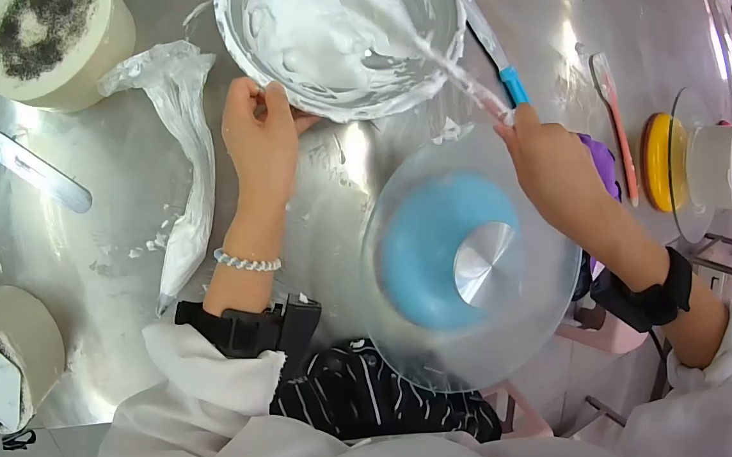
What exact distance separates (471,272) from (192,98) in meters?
0.328

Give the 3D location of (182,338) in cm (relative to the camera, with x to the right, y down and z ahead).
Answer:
(-12.9, 7.8, 24.9)

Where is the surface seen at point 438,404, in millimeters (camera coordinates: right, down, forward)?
(81, 184, 383)

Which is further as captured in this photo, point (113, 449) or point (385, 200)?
point (385, 200)

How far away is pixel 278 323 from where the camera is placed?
0.300 metres

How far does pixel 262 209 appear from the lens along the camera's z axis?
274 mm

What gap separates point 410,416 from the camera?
0.355 meters

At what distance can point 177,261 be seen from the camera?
0.356 m

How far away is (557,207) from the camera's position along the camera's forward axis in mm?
260

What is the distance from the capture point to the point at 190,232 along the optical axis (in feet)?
1.180

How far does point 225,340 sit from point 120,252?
19.6 centimetres

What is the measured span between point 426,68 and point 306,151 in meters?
0.157

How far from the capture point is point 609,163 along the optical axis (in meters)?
0.482

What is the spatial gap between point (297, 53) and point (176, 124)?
0.473 ft

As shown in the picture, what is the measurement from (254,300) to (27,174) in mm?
307

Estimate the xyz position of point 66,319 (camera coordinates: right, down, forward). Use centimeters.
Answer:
(-34.1, 10.4, 34.6)

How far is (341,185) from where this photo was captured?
0.424 metres

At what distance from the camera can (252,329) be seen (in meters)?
0.277

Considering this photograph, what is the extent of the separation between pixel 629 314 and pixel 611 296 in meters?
0.025
